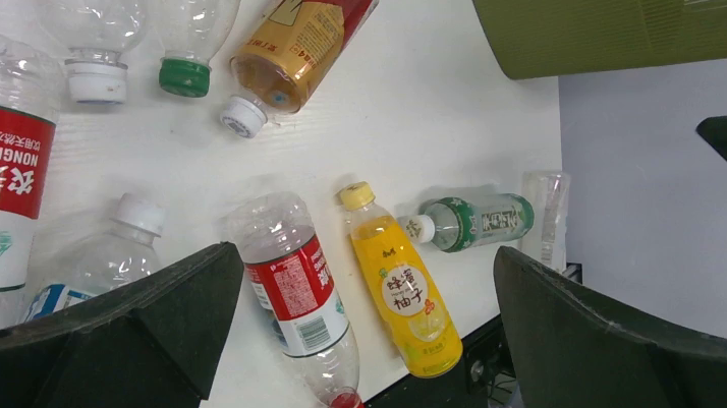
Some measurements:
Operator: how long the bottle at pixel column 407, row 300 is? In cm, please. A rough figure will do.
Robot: Approximately 22 cm.
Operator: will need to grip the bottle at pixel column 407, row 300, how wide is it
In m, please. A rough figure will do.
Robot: Approximately 0.06 m.
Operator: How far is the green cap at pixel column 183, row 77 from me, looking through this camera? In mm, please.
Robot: Approximately 292 mm.
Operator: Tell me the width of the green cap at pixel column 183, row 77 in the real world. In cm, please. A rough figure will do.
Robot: Approximately 2 cm.
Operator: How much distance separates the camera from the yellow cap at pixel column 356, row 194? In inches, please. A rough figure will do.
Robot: Approximately 17 in.
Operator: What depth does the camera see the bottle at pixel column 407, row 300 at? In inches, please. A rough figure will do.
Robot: Approximately 17 in.
